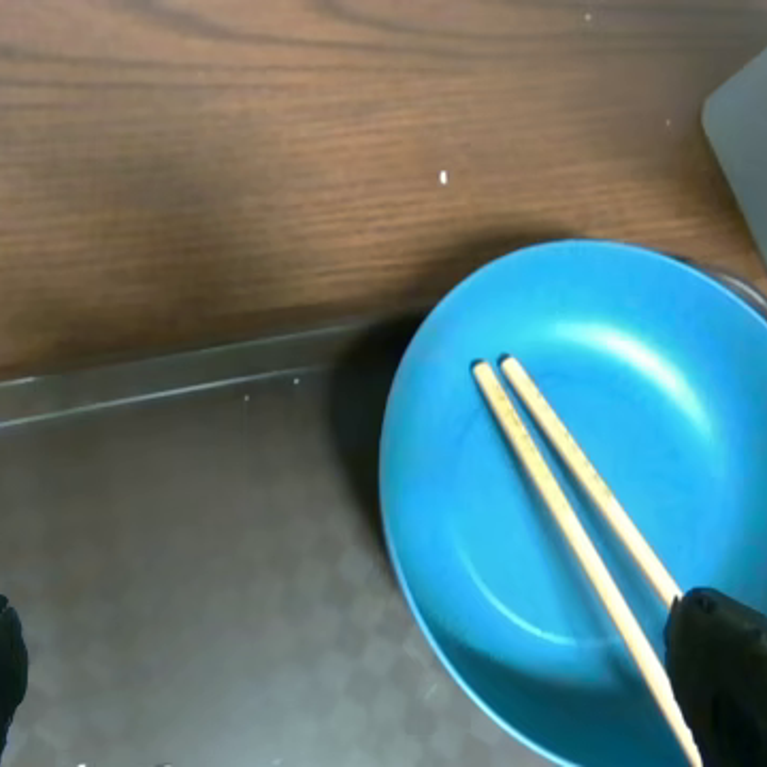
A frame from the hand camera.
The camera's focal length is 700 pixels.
Question: Does the direction the gripper faces take it within 5 cm of the brown tray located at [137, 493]?
Answer: no

Question: What's the along-axis gap between the gripper tips and the brown tray? Use a full sentence.
Answer: Projected onto the approach axis, the distance from the fingertips to the brown tray comes to 14.6 cm.

